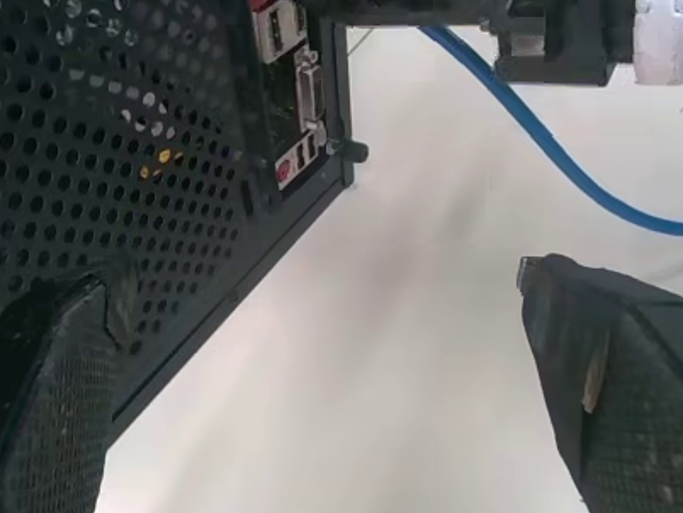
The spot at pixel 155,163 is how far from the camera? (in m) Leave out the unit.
0.201

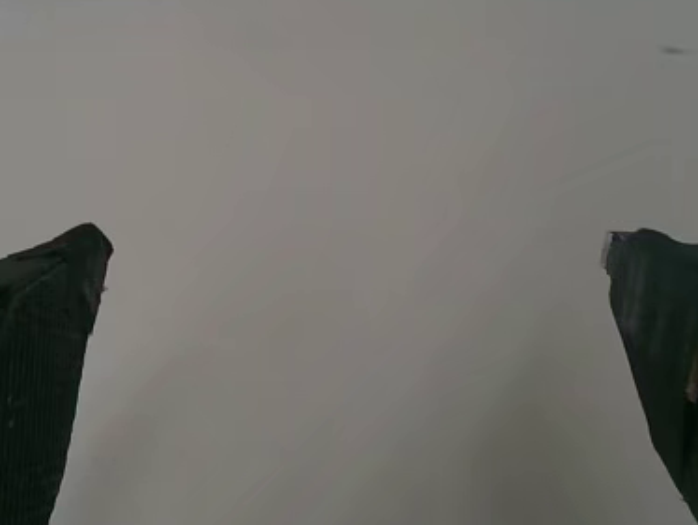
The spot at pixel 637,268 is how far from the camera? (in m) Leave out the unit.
0.094

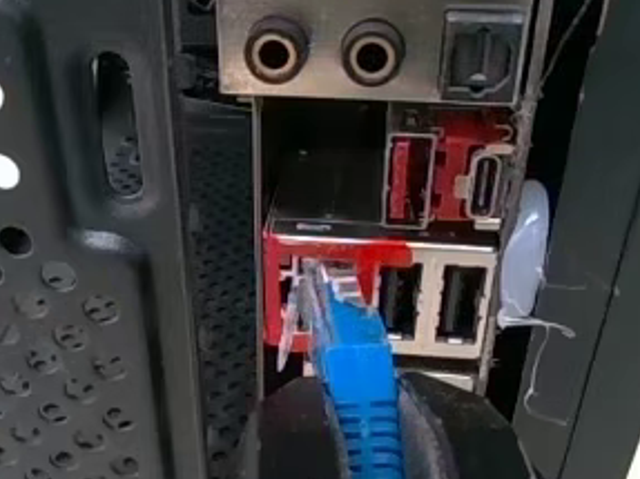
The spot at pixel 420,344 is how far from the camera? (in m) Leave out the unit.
0.103

